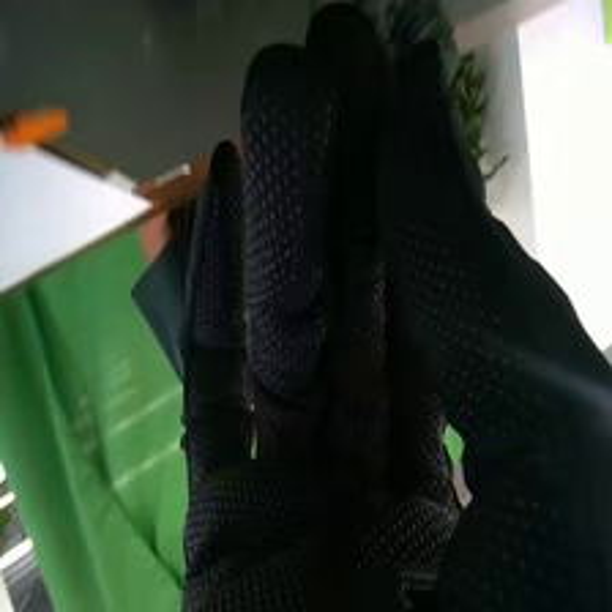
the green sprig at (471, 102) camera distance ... 251.8cm
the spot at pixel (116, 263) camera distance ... 113.0cm
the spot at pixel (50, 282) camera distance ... 108.7cm
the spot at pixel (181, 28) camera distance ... 9.5cm
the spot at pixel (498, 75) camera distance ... 233.2cm
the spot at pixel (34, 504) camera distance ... 107.9cm
